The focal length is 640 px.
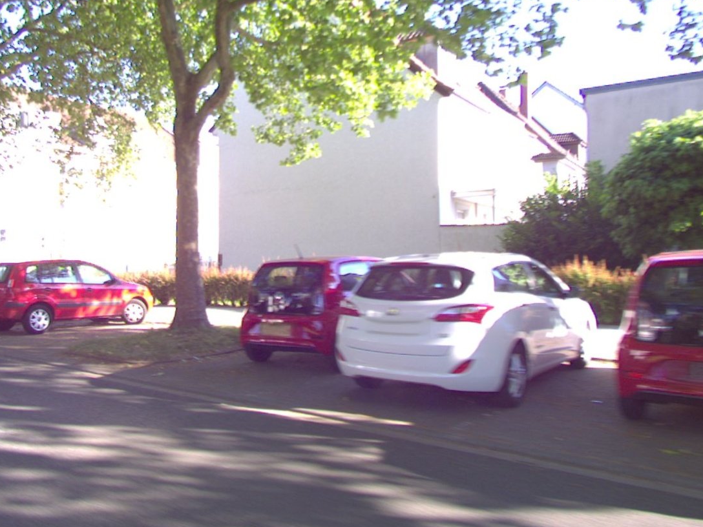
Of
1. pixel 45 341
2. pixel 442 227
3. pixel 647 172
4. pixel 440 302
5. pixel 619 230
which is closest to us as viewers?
pixel 440 302

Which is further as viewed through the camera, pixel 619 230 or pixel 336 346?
pixel 619 230

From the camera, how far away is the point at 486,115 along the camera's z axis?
2536cm

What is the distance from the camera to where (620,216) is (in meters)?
15.4

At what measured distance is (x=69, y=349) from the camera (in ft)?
34.0

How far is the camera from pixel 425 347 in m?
5.98

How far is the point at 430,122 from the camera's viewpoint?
22.5 m

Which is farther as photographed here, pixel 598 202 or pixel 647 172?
pixel 598 202

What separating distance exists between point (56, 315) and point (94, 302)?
952mm

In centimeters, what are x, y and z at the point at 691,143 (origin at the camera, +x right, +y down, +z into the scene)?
(674, -235, 1386)

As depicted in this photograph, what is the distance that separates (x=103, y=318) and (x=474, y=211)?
15.5 metres

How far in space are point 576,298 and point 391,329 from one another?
3017 millimetres

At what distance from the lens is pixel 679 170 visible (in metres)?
14.0

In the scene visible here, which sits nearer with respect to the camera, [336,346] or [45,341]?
[336,346]

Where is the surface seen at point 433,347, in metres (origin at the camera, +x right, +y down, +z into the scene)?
(0.72, 0.74, 5.96)

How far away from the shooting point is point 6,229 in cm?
4008

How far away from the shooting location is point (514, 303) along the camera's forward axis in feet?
21.2

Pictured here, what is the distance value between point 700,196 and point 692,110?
2.16 meters

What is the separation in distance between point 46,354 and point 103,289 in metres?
4.10

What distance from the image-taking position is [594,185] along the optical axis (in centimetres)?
1756

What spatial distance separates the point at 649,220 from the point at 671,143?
6.20 ft

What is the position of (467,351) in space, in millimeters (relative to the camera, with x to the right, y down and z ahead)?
(1002, 748, 5881)

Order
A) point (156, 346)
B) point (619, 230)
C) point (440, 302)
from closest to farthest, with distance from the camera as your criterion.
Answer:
point (440, 302) → point (156, 346) → point (619, 230)
